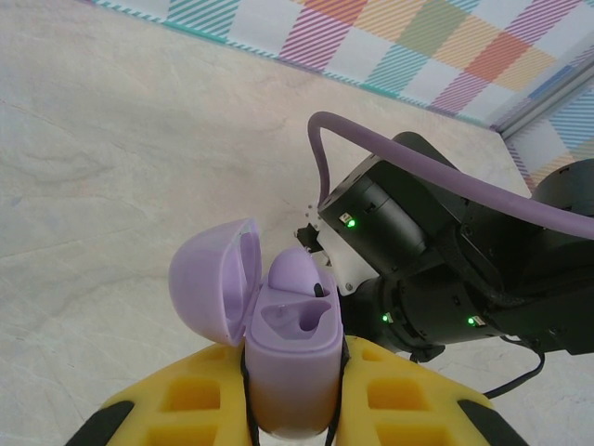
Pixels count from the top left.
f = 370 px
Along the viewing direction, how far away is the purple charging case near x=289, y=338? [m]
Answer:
0.074m
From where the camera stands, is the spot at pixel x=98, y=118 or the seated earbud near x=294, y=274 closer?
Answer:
The seated earbud near x=294, y=274
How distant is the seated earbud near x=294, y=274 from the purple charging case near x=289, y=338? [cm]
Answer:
1.7cm
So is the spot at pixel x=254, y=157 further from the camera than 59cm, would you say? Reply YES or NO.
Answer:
NO
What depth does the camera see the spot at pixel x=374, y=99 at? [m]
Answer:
0.644m
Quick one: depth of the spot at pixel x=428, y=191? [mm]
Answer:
177mm
